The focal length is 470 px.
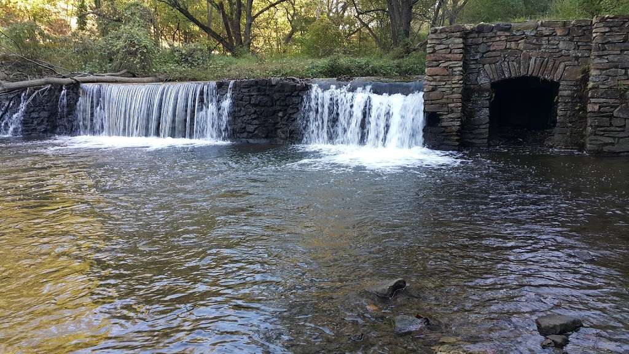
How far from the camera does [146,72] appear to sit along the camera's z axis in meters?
17.6

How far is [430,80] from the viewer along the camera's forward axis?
408 inches

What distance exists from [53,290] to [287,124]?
927cm

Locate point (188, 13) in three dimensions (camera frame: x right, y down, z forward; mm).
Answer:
(-6008, -7800, 22469)

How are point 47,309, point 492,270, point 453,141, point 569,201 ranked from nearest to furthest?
point 47,309
point 492,270
point 569,201
point 453,141

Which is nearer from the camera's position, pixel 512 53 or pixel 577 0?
pixel 512 53

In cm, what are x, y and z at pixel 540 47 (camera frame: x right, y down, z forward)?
(470, -269, 978)

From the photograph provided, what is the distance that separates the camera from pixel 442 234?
4789 mm

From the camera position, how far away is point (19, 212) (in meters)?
5.70

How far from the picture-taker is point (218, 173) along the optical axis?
8.26 metres

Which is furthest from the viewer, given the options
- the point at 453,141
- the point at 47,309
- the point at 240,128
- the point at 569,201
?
the point at 240,128

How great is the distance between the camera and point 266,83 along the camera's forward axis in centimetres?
1253

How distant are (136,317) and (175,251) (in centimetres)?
124

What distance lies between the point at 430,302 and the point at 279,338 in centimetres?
111

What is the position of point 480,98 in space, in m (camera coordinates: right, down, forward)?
(3.68, -1.74, 10.41)

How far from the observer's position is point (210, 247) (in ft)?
14.6

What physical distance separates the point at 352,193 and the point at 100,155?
671cm

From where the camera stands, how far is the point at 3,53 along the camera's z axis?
55.6 ft

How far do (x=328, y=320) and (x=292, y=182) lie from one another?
14.6ft

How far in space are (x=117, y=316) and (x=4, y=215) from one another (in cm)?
342

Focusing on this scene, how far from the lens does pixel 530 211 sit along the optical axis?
5578 mm
